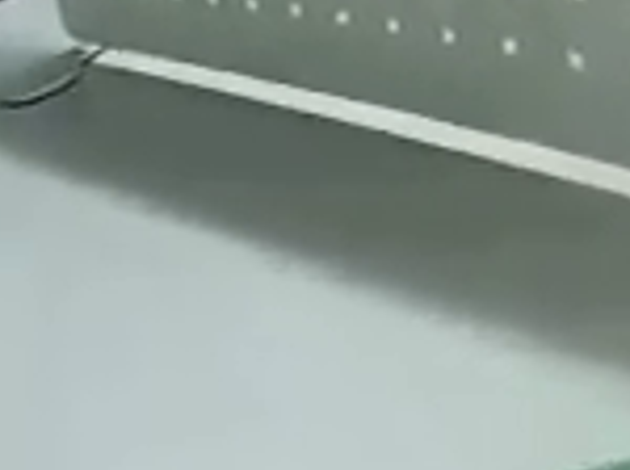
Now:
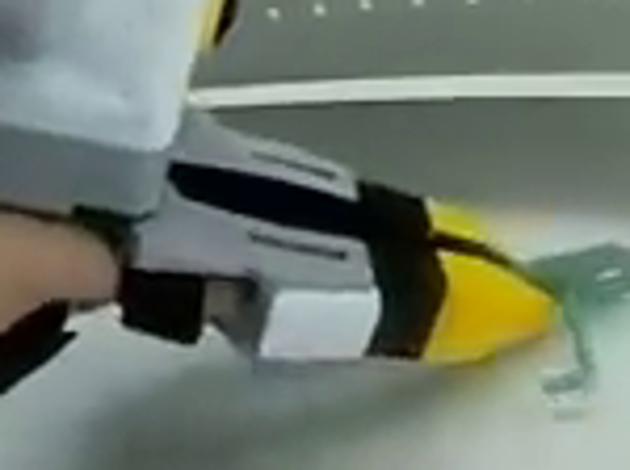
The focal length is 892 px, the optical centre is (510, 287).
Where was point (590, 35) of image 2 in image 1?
out of view
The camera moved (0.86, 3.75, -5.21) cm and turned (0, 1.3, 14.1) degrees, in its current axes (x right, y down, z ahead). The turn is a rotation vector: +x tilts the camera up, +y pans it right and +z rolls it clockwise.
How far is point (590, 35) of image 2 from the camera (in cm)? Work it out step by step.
Same point in image 1: out of view, so can't triangulate
Depth by eye: about 35.8 cm
